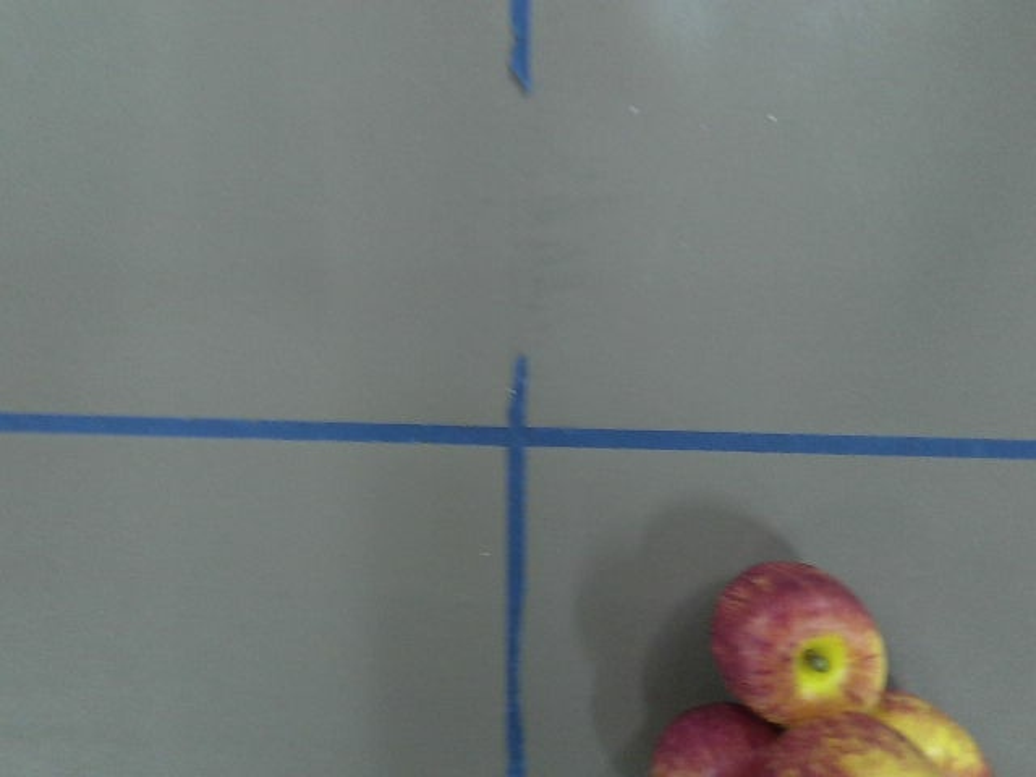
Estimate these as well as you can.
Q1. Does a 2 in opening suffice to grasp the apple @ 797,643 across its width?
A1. Nope.

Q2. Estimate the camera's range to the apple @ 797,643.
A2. The camera is 31.8 cm from the apple @ 797,643.

